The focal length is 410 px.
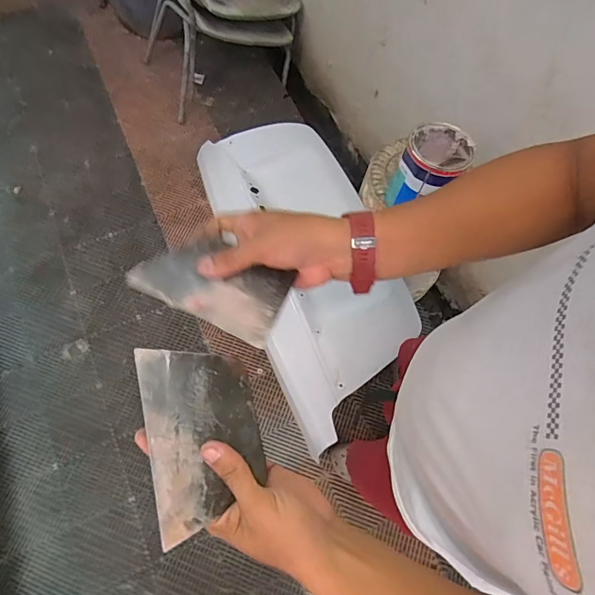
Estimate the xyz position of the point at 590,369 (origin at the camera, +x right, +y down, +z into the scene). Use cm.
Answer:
(17.3, 4.3, 24.5)

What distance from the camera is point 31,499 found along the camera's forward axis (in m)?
1.336

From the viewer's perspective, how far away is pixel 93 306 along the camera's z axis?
5.266ft

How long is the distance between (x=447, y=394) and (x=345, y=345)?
722 millimetres

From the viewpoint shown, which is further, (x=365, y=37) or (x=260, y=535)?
(x=365, y=37)

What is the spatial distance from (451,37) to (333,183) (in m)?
0.500

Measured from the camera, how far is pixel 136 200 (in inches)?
70.73

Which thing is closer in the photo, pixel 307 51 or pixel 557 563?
pixel 557 563

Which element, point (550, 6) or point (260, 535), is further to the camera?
point (550, 6)

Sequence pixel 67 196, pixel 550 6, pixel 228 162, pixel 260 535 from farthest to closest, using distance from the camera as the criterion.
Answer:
1. pixel 67 196
2. pixel 228 162
3. pixel 550 6
4. pixel 260 535

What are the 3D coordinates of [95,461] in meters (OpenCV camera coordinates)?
(-0.677, 0.549, 1.388)

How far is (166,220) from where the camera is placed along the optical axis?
1749mm

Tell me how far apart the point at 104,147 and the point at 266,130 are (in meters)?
0.957

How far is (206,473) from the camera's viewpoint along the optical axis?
32.9 centimetres

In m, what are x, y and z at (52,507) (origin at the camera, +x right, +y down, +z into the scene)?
(-0.788, 0.675, 1.333)

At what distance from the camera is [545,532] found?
0.242 meters

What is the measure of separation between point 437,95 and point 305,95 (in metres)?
1.117

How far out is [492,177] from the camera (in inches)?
14.61

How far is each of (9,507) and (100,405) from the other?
38.7 centimetres

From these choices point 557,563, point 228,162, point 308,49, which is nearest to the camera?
point 557,563

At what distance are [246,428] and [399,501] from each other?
0.342 metres

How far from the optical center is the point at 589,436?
0.231 m

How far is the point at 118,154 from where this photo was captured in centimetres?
187.9
